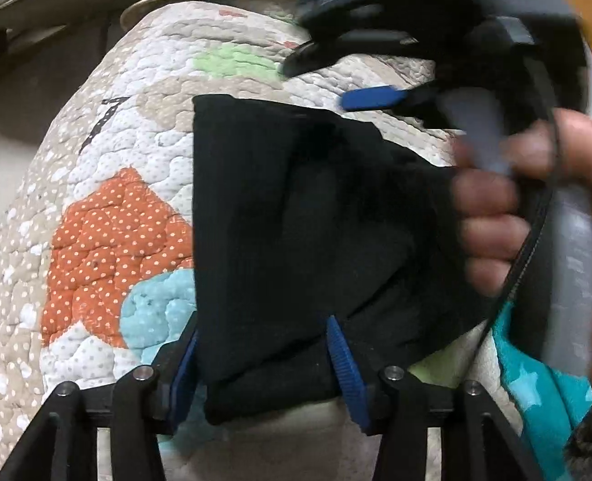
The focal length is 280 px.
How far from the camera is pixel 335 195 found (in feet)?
0.513

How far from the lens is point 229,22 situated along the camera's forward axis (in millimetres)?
288

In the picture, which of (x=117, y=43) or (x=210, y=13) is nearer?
(x=117, y=43)

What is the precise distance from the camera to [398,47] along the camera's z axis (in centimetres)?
10.8

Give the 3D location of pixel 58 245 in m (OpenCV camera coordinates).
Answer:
(-0.121, 0.002, 0.105)

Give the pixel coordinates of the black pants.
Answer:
[293, 230]

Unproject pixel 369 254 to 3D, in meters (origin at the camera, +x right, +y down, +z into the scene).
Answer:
(0.042, 0.008, 0.154)

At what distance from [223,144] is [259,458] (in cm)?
15.1

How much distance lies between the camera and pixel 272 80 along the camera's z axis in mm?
245

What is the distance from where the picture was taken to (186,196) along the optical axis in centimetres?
14.5

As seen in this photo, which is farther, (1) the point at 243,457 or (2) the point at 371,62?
(2) the point at 371,62

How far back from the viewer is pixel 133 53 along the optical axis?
20.0 cm

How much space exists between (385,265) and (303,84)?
222 mm

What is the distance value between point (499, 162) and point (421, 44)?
64mm

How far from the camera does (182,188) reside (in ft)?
0.478

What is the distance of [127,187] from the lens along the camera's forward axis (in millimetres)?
134

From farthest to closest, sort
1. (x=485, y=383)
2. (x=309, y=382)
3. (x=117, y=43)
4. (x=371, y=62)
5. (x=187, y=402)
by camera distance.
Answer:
(x=371, y=62) > (x=117, y=43) > (x=485, y=383) > (x=309, y=382) > (x=187, y=402)

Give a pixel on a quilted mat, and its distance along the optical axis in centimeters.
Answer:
(120, 193), 13.1 centimeters

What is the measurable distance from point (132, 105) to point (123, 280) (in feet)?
0.445
